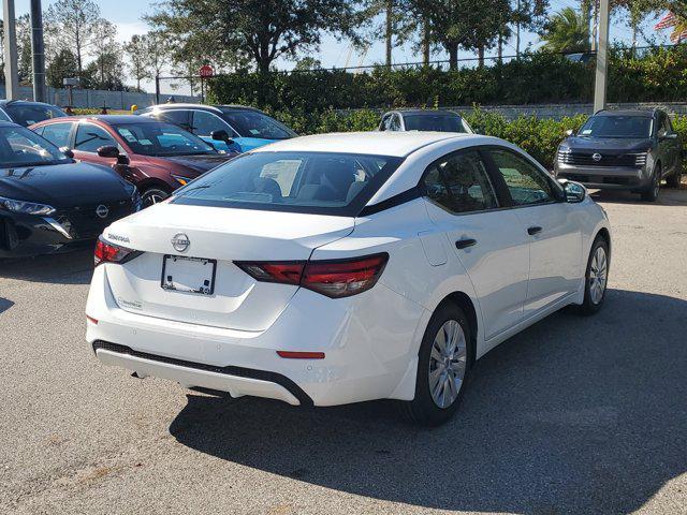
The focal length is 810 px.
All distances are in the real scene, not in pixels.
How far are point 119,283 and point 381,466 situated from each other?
1672 millimetres

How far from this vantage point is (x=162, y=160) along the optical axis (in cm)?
1047

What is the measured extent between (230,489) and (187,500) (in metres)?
0.21

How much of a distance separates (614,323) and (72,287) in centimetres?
509

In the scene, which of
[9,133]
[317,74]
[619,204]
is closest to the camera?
[9,133]

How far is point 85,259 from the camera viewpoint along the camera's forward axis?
9.52 meters

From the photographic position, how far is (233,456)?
416cm

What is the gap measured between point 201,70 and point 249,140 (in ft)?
48.6

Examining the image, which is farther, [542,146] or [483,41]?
[483,41]

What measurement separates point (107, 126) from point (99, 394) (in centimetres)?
700

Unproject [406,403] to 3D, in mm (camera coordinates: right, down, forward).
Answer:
(332, 776, 4285)

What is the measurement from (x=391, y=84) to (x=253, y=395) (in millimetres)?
24721

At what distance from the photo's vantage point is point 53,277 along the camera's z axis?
8469 mm

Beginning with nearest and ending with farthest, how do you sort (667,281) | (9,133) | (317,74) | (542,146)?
(667,281) < (9,133) < (542,146) < (317,74)

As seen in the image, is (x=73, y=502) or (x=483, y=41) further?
(x=483, y=41)

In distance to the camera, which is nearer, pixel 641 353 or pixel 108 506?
pixel 108 506

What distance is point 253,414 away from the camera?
4742 mm

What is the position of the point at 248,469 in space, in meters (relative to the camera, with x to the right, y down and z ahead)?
(-0.47, 1.05, 4.01)

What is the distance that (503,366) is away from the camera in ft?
18.4

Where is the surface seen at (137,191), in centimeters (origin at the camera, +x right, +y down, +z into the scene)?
(-248, -80, 977)

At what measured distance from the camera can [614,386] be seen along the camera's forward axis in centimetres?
518

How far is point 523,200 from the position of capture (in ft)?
18.6

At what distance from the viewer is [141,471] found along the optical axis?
157 inches
